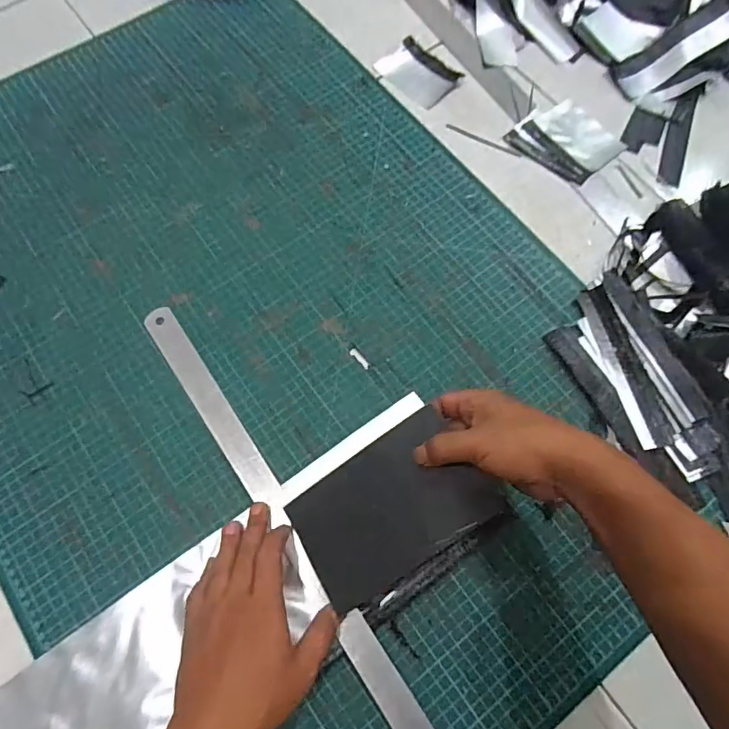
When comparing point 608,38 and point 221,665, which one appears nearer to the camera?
point 221,665

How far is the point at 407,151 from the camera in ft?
1.905

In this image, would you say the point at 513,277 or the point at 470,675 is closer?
the point at 470,675

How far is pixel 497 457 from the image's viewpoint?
0.359m

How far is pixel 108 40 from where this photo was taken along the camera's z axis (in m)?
0.641

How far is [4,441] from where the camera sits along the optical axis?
18.29 inches

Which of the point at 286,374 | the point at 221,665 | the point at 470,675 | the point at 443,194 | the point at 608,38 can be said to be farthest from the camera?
the point at 608,38

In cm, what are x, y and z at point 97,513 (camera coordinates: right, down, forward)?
(-23.9, 13.3, 44.3)

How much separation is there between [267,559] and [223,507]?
0.082m

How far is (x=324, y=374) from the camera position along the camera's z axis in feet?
1.595

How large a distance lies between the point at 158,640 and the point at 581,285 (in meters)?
0.511

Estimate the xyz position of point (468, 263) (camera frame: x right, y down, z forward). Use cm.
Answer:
(11.1, -10.8, 52.9)

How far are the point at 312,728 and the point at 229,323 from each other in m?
0.358

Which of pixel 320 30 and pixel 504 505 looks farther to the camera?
pixel 320 30

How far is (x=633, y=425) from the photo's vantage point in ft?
1.526

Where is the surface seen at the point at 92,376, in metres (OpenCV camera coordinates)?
(-0.265, 0.012, 0.485)

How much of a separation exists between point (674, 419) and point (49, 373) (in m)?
0.595

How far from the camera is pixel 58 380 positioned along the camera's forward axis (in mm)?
485

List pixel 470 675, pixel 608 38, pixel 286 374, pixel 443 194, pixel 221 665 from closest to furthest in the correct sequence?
pixel 221 665 → pixel 470 675 → pixel 286 374 → pixel 443 194 → pixel 608 38

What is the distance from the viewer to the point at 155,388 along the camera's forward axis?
481 millimetres

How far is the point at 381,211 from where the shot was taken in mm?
553

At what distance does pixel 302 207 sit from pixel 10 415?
0.357m

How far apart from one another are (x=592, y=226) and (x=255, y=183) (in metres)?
0.380
